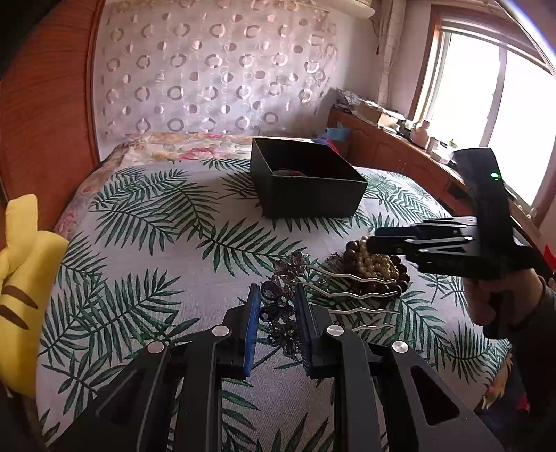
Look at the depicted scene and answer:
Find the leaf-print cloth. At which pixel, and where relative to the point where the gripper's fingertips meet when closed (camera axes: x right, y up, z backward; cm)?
[146,243], offset (-13.4, 2.7, -5.9)

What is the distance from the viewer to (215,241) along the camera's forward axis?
0.691 feet

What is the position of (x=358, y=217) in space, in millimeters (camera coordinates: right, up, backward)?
(114, 26, -287)

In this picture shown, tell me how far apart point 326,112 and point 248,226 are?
90.06 inches

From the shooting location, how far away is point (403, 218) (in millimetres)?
315

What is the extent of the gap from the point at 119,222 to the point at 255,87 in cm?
201.2

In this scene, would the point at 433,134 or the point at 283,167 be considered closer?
the point at 283,167

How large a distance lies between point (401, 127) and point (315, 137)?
86.8cm

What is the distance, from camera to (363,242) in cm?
21.4

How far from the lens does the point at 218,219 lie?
9.29 inches

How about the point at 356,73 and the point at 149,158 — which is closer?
the point at 149,158

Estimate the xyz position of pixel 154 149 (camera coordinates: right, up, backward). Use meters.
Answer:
(-0.691, 0.487, -0.979)

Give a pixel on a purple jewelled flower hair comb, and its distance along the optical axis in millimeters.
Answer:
[283, 306], 123 millimeters

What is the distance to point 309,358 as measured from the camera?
7.1cm

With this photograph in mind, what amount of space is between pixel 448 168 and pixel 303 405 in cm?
160.8

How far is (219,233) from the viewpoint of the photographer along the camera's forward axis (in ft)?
0.720

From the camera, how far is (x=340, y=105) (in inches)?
75.08

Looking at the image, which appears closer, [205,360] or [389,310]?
[205,360]

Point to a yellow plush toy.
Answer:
[21, 278]

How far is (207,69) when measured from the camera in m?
1.390
